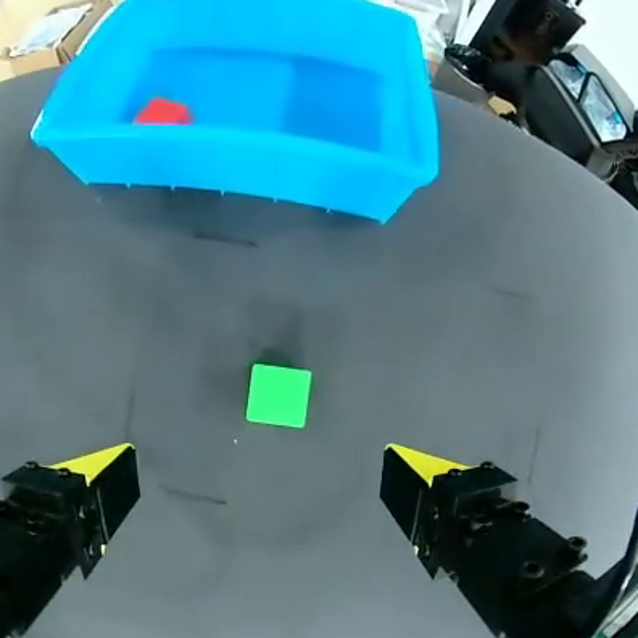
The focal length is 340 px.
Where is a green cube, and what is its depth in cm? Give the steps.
Position in the image: (279, 397)
Opposite edges: (274, 426), (282, 365)
Apparent size = sqrt((282 - 274)^2 + (426 - 365)^2) = 62 px
Actual size: about 3.0 cm
Distance = focal length * actual size / apparent size = 340 * 3.0 / 62 = 16.5 cm
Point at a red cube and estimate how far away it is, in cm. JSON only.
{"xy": [161, 111], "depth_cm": 17.7}
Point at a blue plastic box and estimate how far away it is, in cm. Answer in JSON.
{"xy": [229, 171], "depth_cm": 17.7}
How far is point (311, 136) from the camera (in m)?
0.208
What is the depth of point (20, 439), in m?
0.185
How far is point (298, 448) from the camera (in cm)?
19.0
